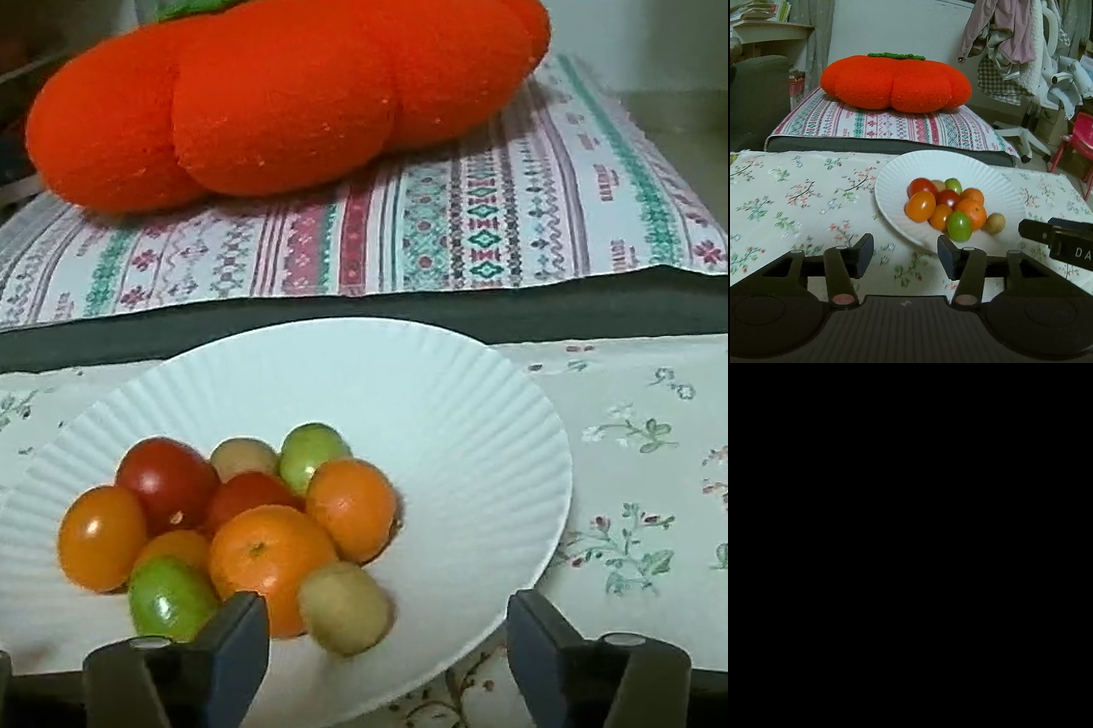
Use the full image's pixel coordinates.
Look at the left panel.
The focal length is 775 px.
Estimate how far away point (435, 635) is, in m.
0.21
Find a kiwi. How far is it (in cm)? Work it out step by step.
Position in the image: (345, 608)
Endpoints: (309, 575), (378, 644)
Apparent size = sqrt((378 - 309)^2 + (644 - 575)^2) = 98 px
Real size ≈ 2.8 cm
Depth = focal length * real size / apparent size = 775 * 2.8 / 98 = 22.1 cm
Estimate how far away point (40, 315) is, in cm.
42.0
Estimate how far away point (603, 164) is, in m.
0.41
